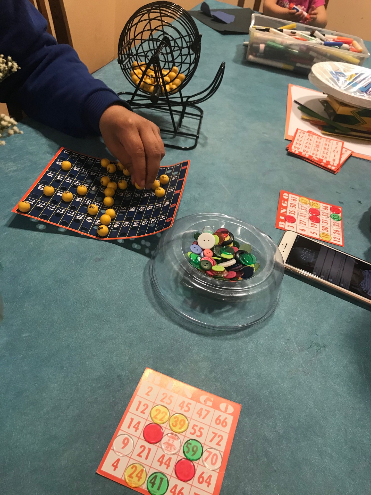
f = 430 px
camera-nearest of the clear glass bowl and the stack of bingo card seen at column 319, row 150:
the clear glass bowl
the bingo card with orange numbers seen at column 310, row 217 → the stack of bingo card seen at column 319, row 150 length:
202 mm
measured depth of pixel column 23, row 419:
409 mm
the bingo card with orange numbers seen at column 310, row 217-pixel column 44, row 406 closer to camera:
pixel column 44, row 406
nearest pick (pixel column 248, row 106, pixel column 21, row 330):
pixel column 21, row 330
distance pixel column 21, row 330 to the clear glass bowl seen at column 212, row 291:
215 mm
